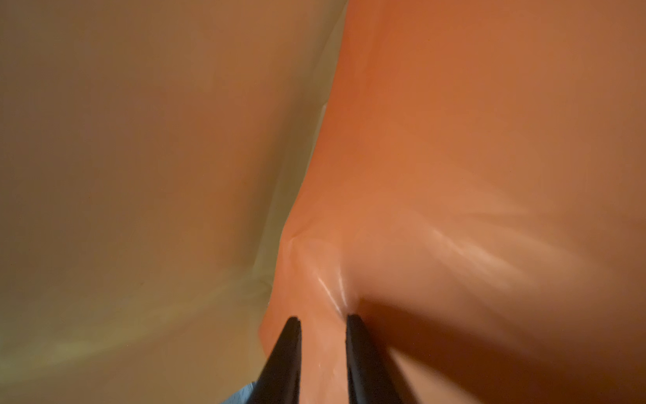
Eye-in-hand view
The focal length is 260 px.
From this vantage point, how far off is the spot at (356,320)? about 9.2 cm
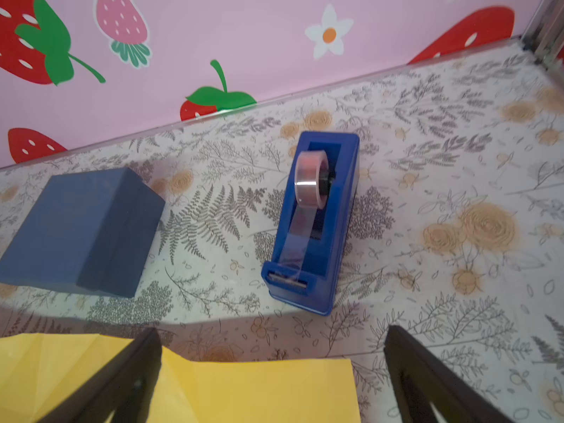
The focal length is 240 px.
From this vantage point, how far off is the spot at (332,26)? about 32.4 cm
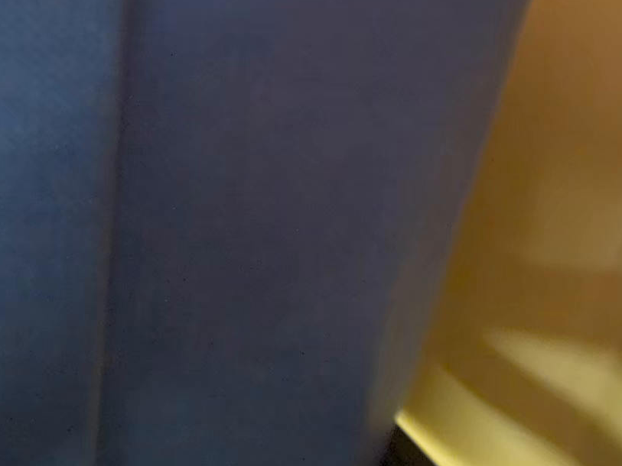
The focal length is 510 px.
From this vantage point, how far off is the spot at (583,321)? about 11.0 cm
